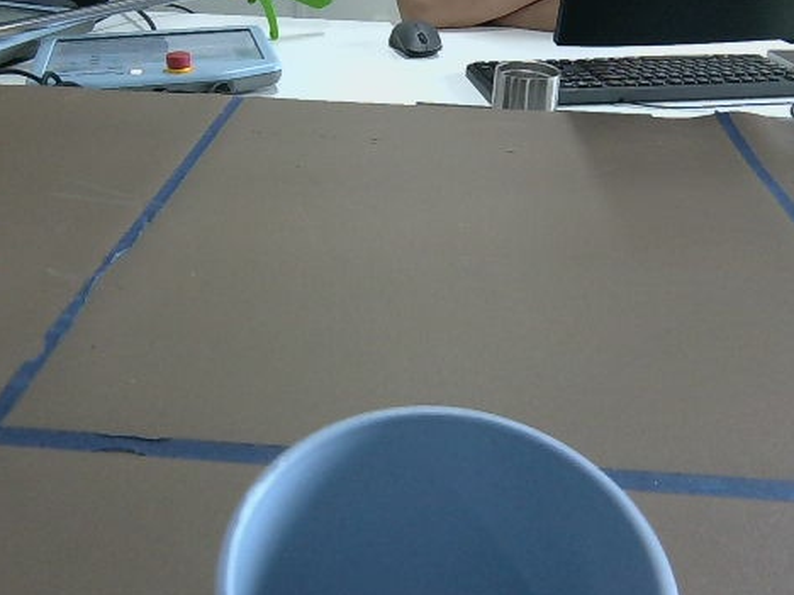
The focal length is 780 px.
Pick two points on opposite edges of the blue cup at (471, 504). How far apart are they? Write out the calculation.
Physical size ≈ 7.5 cm
Edges: (241, 504), (633, 504)
Size in pixels = 633 - 241 = 392 px
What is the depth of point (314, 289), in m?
0.405
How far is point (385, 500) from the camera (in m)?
0.178
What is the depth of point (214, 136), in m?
0.586
